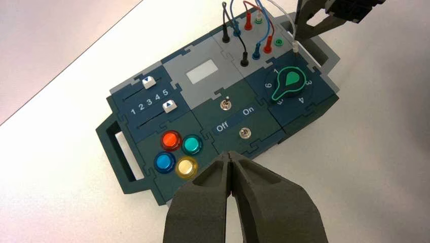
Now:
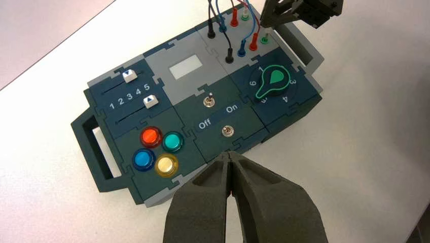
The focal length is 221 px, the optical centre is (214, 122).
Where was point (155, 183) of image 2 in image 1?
[176, 185]
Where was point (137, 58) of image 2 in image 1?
[155, 65]
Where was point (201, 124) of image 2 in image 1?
[218, 127]
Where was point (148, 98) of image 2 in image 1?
[167, 103]
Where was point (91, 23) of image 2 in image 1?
[110, 33]
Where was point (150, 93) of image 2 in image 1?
[169, 98]
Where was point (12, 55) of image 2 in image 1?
[40, 66]
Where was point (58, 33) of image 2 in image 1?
[80, 43]
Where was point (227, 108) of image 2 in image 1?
[244, 110]
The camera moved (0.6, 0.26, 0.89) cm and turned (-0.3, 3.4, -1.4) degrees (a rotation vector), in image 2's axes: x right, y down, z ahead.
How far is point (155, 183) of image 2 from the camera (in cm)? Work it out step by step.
In image 1: (176, 185)
Lens distortion: small
With the camera's turn undone = (176, 185) rotated by (0.3, -3.4, 1.4) degrees = (161, 183)
Disparity in x = 161 - 155 = 6 px, too small to triangulate
Depth by eye ≈ 30.2 cm
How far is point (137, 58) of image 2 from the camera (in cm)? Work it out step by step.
In image 1: (155, 65)
Lens distortion: small
With the camera's turn undone = (155, 65) rotated by (0.3, -3.4, 1.4) degrees = (142, 61)
Disparity in x = 142 - 137 = 5 px, too small to triangulate
Depth by eye ≈ 36.0 cm
